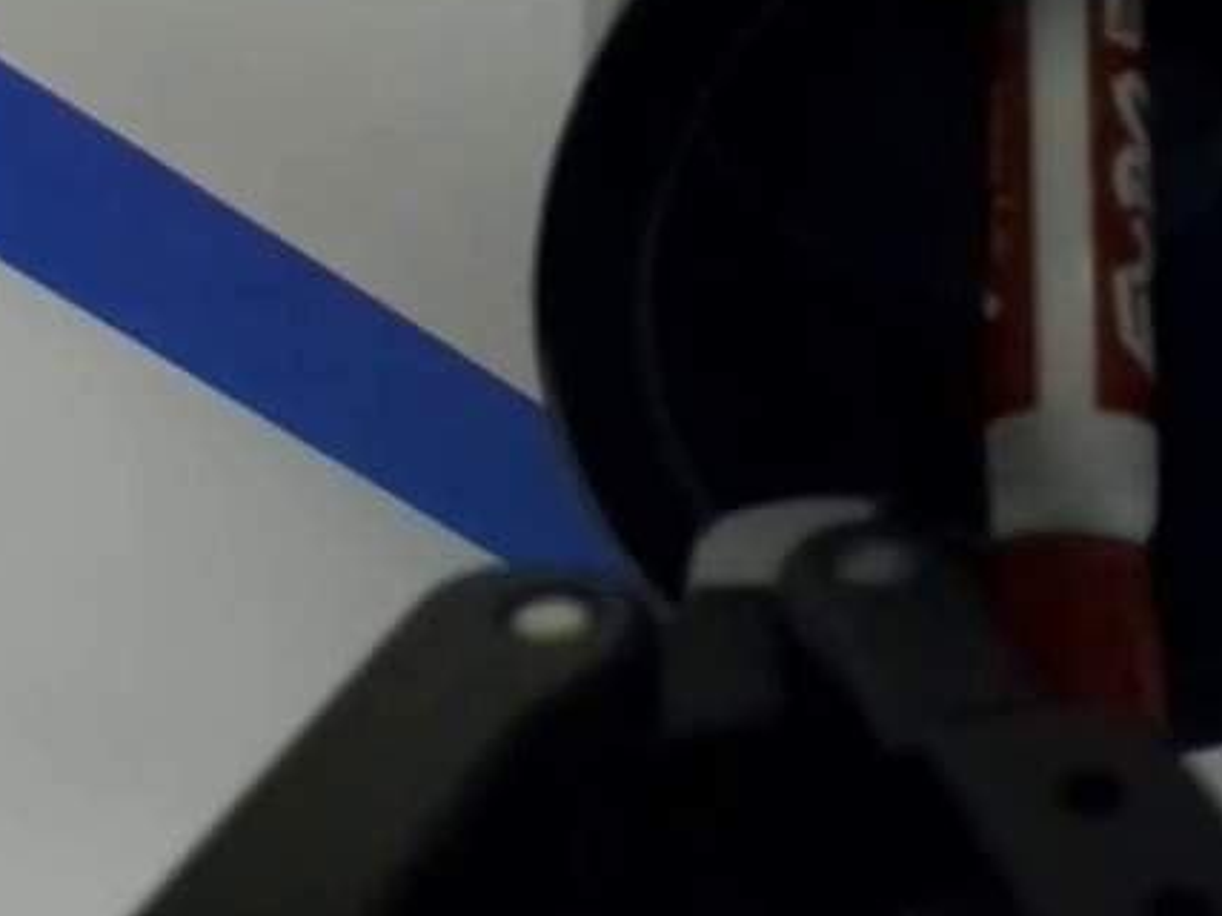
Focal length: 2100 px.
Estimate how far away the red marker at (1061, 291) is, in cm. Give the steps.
Real size ≈ 1.6 cm
Opposite edges: (984, 294), (1150, 289)
Size in the image = √((1150 - 984)² + (294 - 289)²) = 166 px
Depth = focal length × real size / size in the image = 2100 × 1.6 / 166 = 20.2 cm
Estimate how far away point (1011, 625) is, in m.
0.192
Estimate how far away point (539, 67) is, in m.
0.267
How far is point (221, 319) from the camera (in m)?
0.278
